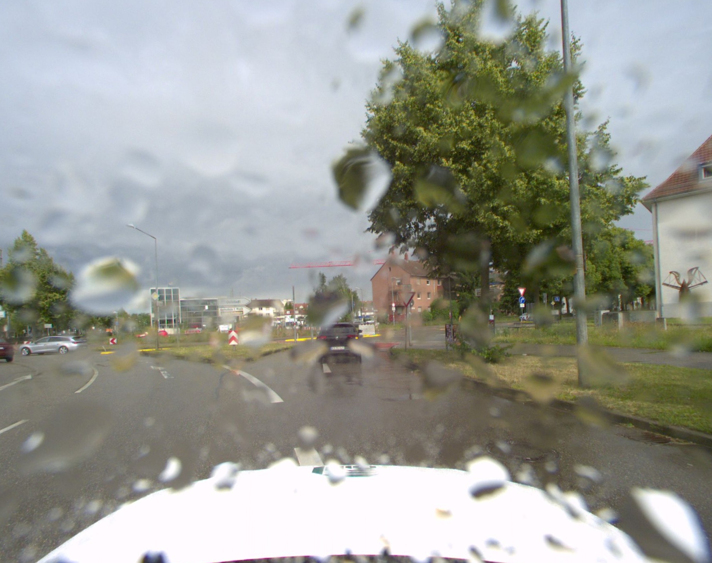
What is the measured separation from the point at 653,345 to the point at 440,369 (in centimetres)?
872

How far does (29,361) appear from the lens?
3217cm

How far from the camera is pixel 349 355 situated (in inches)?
560

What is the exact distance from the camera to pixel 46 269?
48.6 m

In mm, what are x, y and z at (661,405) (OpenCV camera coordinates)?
(4376, 1777, 5670)

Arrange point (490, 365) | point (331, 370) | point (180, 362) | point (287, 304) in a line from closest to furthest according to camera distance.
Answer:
point (490, 365), point (331, 370), point (180, 362), point (287, 304)

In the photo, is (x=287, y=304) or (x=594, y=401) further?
(x=287, y=304)

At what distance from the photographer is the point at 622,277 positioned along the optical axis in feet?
230

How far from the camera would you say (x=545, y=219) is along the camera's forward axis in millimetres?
10561

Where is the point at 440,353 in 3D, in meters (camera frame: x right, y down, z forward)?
(3.52, 2.98, 16.34)

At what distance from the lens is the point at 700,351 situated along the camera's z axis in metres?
12.3

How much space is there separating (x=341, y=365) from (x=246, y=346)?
13.3m

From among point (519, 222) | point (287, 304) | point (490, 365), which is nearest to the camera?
point (519, 222)

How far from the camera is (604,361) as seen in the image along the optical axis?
10.9 meters

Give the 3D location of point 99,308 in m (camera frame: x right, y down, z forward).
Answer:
(-51.88, 5.42, 76.50)

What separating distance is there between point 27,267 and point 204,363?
4353cm

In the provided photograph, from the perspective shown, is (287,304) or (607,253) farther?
(607,253)

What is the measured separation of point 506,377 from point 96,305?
78803mm

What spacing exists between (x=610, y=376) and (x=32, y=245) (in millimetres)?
63584

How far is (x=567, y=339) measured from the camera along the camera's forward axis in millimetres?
17660

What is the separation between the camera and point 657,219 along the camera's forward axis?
39851mm

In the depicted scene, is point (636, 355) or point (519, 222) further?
point (636, 355)

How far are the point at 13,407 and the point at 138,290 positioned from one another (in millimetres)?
18706
